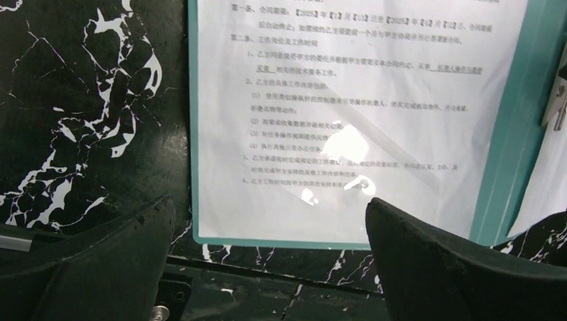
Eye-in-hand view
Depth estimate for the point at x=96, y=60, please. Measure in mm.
It's about 204 mm away.

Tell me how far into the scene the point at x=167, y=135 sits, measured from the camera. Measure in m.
About 0.236 m.

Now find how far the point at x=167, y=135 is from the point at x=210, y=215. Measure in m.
Looks like 0.076 m.

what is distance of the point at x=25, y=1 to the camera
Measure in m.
The depth is 0.182 m.

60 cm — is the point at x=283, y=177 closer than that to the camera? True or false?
true

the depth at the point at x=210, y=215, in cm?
26.9 cm.

